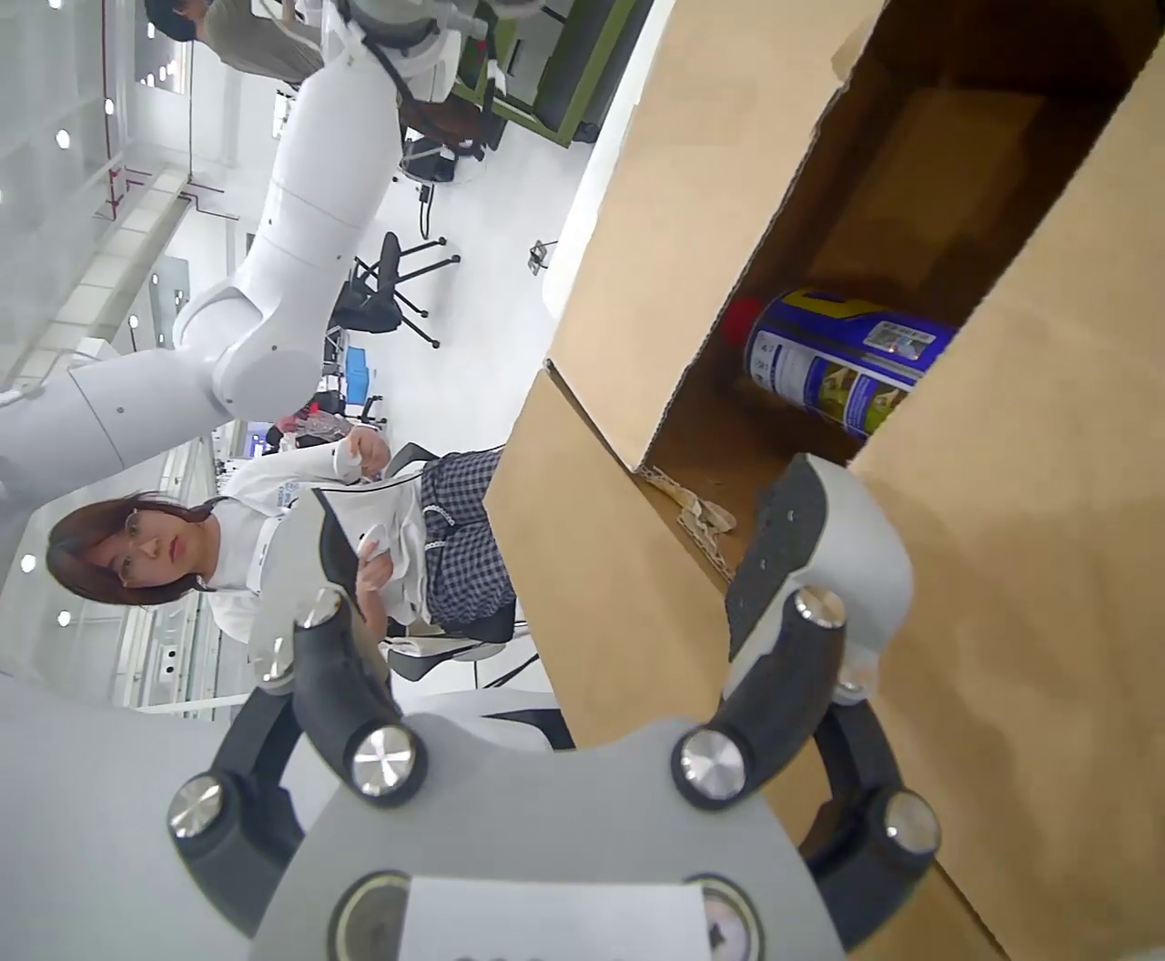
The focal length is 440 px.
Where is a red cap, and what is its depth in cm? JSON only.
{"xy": [739, 322], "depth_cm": 26.9}
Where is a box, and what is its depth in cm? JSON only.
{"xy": [617, 591], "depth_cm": 20.1}
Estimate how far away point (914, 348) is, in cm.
18.0
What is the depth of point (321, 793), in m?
0.275
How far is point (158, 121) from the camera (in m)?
4.089
